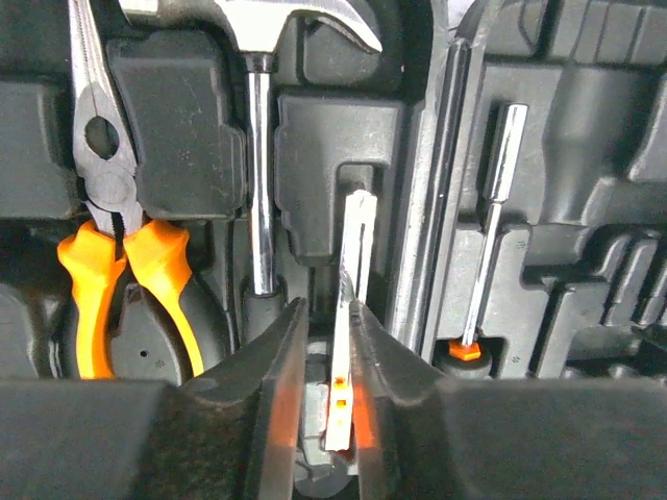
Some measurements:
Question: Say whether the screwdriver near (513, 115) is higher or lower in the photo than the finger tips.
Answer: higher

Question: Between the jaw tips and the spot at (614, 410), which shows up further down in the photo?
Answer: the spot at (614, 410)

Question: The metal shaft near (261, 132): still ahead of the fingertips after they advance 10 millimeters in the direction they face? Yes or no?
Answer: yes

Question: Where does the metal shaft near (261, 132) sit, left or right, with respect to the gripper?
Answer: left

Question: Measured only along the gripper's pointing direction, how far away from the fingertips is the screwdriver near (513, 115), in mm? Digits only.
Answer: 44

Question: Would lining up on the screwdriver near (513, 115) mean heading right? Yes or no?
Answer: yes

